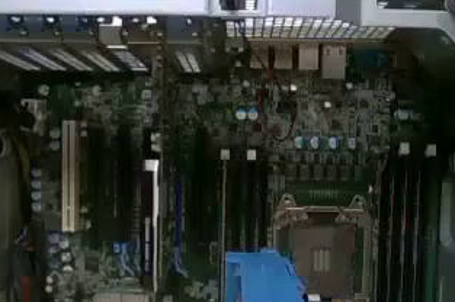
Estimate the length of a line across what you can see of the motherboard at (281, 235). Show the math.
Actual size ≈ 31.5 cm
Endpoints: (36, 232), (435, 238)
Size in the image = √((435 − 36)² + (238 − 232)²) = 399 px
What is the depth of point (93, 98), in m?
0.45
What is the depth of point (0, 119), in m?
0.42
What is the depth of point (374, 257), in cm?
45.7
